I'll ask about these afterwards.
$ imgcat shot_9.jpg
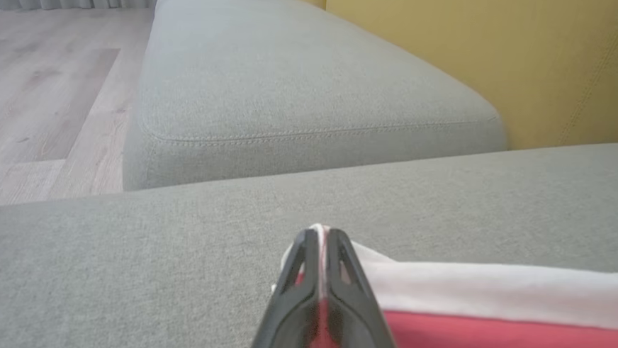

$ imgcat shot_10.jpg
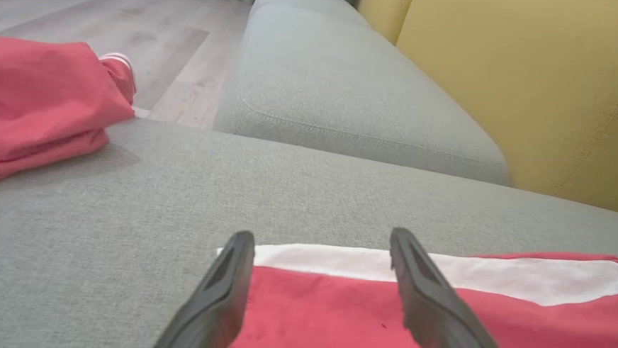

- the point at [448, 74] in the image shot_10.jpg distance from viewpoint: 105.7 cm
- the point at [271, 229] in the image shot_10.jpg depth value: 26.1 cm
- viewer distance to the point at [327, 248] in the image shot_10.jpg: 22.5 cm
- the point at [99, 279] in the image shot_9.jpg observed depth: 17.2 cm
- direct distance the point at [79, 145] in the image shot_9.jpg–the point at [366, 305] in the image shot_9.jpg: 118.9 cm
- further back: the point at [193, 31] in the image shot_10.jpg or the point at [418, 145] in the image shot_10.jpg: the point at [193, 31] in the image shot_10.jpg
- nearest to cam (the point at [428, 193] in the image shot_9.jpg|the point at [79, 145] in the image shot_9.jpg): the point at [428, 193] in the image shot_9.jpg
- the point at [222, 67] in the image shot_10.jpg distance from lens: 171.8 cm
